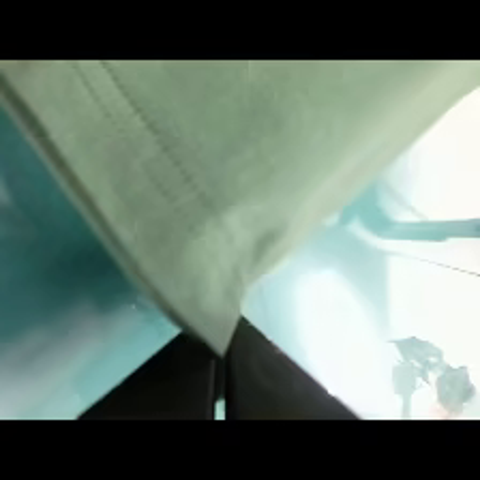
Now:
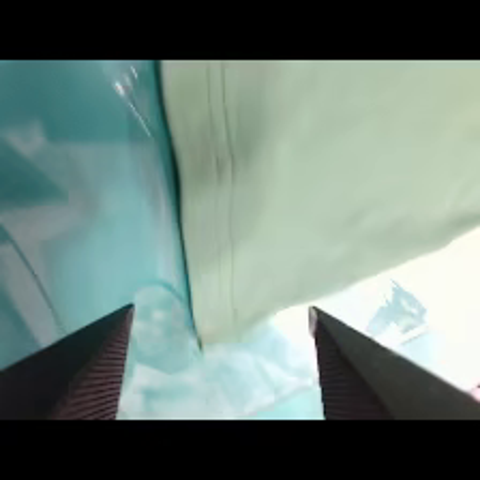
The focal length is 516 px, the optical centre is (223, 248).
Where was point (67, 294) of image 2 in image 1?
out of view
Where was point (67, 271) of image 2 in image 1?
out of view
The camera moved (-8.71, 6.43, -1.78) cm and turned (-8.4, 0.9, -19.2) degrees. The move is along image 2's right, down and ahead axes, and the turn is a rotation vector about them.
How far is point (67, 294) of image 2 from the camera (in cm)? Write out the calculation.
Same point in image 1: out of view, so can't triangulate
Depth ≈ 23.1 cm
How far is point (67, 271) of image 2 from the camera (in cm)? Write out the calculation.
Same point in image 1: out of view, so can't triangulate
Depth ≈ 22.5 cm
